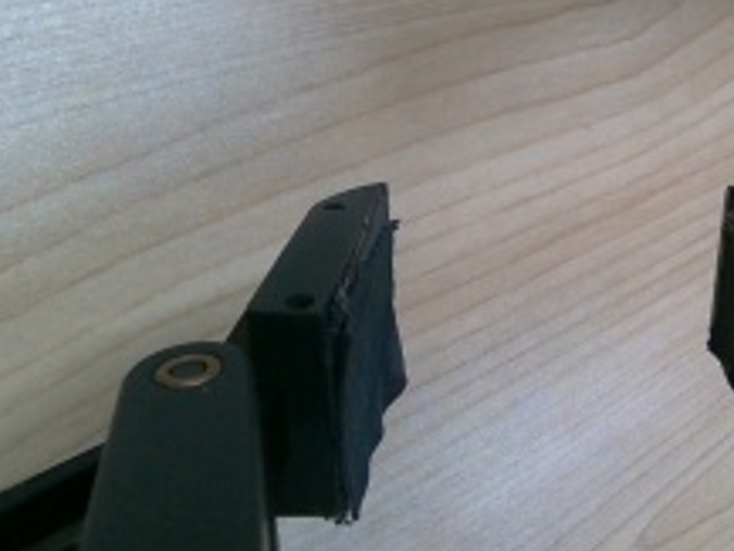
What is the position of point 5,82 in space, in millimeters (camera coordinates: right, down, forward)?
(-57, -31, 125)

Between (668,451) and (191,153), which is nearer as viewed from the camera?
(191,153)

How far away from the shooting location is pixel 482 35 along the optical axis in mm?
154

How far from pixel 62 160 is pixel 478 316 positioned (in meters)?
0.083

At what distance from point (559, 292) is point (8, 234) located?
0.107 metres

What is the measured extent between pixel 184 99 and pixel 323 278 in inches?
2.58

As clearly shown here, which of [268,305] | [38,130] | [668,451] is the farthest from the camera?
[668,451]

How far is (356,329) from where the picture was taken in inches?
3.34

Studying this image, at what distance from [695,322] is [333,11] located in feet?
0.380

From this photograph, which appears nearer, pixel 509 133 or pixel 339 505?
pixel 339 505

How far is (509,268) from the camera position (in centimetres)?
15.9

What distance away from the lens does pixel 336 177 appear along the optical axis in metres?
0.144

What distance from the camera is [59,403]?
130 mm

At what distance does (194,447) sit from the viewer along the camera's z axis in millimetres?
65

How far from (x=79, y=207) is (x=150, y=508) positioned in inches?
3.20

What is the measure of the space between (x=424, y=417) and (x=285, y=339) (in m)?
0.080

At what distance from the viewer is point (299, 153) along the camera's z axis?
14.2 cm

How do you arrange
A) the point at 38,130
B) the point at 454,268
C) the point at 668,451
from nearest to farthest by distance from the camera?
the point at 38,130 < the point at 454,268 < the point at 668,451

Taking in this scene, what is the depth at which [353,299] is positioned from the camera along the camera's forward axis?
8.4 centimetres

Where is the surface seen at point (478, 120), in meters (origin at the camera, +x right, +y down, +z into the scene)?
(0.024, -0.033, 0.155)

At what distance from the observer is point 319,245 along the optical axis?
0.091 m

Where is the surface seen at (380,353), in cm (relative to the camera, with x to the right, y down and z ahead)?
(0.2, 1.0, 9.7)

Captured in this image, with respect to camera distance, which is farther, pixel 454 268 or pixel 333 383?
pixel 454 268
